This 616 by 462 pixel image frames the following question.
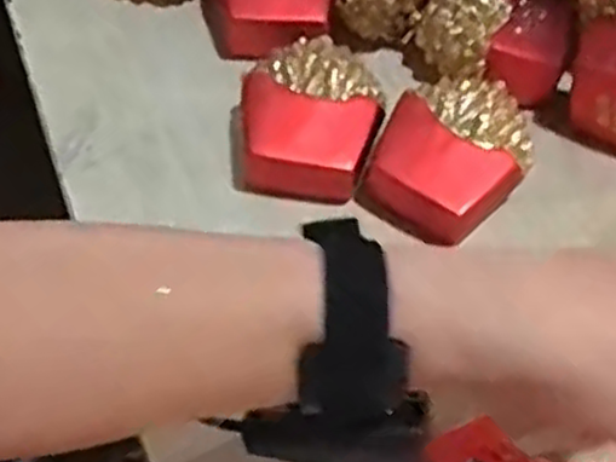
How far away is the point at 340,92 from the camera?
0.46 m

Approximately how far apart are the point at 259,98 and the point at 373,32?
0.09 metres

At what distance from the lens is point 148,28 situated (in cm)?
54.2

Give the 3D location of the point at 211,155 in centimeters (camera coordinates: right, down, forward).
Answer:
(-5.1, -4.0, 48.8)

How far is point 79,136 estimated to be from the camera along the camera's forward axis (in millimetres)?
490

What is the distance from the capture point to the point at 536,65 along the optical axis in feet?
1.60

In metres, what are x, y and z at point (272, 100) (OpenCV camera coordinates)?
(-0.017, -0.064, 0.456)

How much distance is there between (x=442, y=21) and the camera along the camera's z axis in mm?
494

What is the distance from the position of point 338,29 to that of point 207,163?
4.16 inches

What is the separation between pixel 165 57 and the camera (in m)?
0.53

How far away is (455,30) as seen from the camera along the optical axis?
1.605 ft

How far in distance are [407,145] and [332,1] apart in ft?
0.36

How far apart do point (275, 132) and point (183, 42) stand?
0.12m

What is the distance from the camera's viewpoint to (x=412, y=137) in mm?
442

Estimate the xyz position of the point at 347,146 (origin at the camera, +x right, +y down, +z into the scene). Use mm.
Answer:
(20, -41, 444)

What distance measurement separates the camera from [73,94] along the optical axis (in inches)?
19.95

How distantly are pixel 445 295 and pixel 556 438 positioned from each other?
13.4cm
